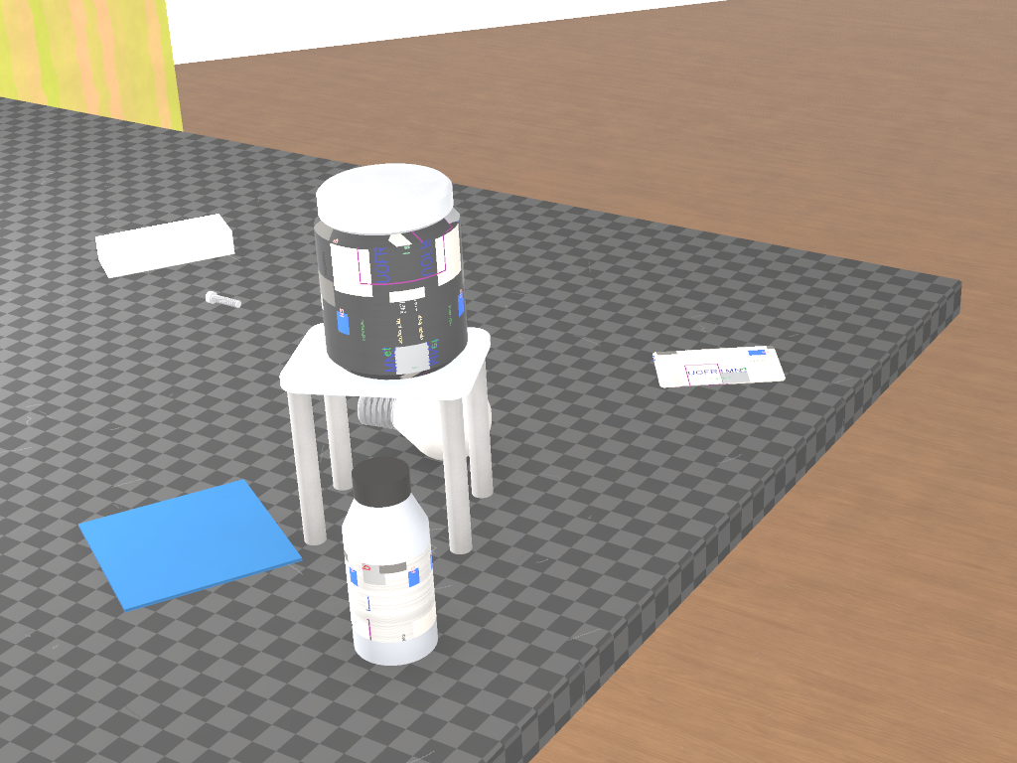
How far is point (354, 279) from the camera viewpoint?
97.9 cm

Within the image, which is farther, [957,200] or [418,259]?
[957,200]

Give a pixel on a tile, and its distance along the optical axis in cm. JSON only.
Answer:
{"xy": [187, 544], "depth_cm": 106.7}

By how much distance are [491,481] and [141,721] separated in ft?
0.913

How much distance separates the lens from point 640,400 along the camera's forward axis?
47.55 inches

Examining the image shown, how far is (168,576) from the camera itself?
1.037m

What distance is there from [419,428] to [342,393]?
118mm

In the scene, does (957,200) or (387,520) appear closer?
(387,520)

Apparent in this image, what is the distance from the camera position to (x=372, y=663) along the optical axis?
3.137 ft

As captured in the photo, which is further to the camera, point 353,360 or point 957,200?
point 957,200

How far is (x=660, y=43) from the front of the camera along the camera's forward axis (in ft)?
14.459

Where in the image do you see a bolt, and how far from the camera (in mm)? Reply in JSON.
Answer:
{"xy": [221, 299], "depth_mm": 1375}

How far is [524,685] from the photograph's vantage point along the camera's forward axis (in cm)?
93.3

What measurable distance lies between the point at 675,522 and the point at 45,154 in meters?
0.895

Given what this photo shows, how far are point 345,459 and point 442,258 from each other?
0.183m

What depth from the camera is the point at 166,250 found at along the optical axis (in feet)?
4.744

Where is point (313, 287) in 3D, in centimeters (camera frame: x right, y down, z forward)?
(-15.3, -7.3, 140.2)

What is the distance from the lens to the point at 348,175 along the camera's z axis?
3.319 feet

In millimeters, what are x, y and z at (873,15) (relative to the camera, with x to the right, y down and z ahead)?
(922, -925, 4535)
